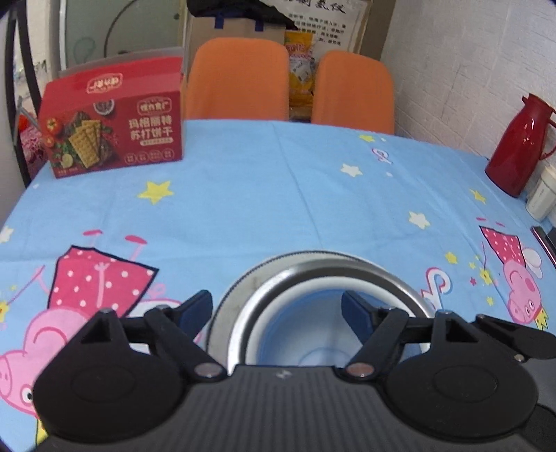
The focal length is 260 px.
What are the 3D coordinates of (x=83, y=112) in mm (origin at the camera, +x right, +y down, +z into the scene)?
(-275, -161, 243)

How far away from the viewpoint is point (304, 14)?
0.972 m

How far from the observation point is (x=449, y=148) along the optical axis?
0.620 meters

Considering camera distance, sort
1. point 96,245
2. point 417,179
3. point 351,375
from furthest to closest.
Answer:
1. point 417,179
2. point 96,245
3. point 351,375

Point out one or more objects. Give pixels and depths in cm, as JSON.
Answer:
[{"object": "red cracker box", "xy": [114, 121], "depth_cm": 27.1}]

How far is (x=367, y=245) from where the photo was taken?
29.0 cm

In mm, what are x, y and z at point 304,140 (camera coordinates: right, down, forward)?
(35, -168, 457)

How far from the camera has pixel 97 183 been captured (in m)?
0.293

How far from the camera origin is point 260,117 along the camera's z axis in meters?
0.842

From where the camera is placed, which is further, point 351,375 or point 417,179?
point 417,179

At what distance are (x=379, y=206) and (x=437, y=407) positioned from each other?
332 mm

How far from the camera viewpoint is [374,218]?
329 mm

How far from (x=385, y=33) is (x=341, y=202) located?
1384 millimetres

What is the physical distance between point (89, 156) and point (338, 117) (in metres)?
0.878

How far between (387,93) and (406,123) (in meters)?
0.226

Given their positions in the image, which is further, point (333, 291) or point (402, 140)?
point (402, 140)

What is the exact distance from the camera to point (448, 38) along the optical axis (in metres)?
0.680

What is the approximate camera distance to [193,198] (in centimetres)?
30.0
